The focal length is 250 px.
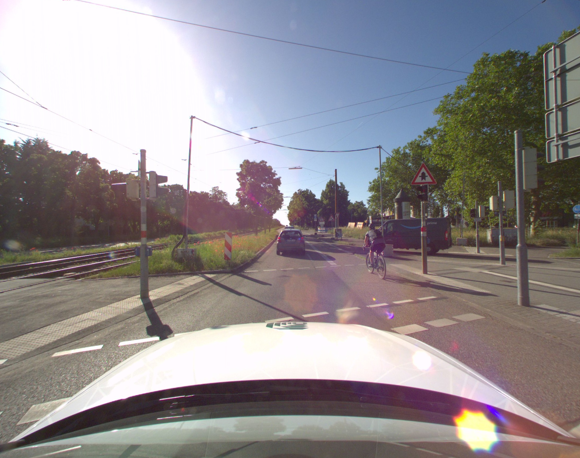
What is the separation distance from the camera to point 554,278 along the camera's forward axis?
7.98 m

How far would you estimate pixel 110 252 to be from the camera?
1668 centimetres

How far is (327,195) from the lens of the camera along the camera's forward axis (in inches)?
2640

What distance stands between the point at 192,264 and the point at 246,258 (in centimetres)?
271

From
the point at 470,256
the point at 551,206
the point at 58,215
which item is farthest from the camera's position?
the point at 58,215

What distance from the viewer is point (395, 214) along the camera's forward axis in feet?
86.9

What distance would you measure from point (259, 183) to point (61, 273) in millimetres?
20661

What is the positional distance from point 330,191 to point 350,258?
5458cm

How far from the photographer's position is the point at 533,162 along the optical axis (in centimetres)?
521

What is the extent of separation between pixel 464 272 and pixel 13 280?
14526 mm

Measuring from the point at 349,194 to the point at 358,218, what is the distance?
14.2 metres

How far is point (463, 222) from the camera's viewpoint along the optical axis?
21.2 m

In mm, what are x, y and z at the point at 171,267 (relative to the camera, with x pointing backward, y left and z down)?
(-8431, 4043, 1284)

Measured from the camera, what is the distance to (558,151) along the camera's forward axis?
6918 mm

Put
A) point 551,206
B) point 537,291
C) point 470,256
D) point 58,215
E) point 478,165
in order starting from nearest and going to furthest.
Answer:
point 537,291 < point 470,256 < point 478,165 < point 551,206 < point 58,215

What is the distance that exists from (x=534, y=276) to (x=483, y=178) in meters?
17.2

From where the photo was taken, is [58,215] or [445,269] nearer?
[445,269]

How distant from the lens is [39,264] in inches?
440

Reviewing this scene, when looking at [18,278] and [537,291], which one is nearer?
[537,291]

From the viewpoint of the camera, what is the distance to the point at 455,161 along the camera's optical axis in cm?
2467

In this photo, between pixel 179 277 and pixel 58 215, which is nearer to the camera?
pixel 179 277

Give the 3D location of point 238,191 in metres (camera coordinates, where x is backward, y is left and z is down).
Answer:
(-27.86, 5.85, -4.14)

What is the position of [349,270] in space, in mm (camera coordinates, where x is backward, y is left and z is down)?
(-9490, -2198, 1517)
